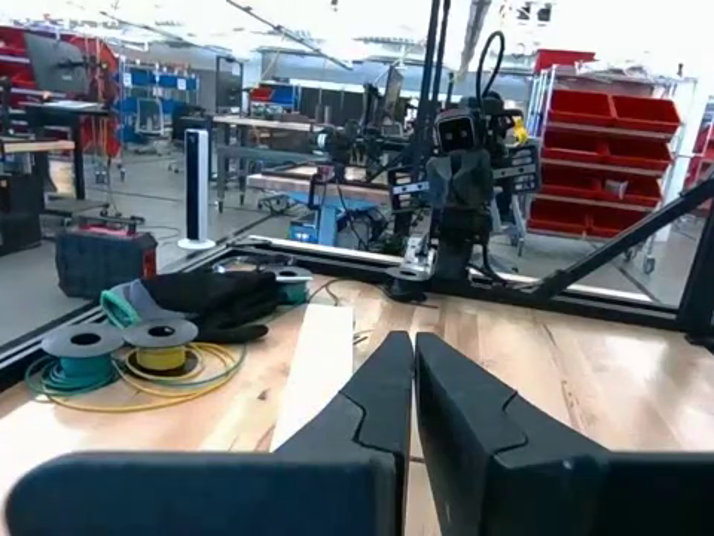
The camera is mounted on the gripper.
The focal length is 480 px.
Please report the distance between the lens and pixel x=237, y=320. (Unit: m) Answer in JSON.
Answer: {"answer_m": 0.603}
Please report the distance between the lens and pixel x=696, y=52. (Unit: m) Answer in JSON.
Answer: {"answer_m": 4.076}
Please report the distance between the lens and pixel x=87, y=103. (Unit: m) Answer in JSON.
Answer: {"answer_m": 4.273}
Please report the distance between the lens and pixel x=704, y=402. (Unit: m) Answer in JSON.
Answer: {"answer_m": 0.524}
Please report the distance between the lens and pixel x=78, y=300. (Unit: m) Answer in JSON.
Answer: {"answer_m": 3.099}
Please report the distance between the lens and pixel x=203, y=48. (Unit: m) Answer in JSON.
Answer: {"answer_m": 4.817}
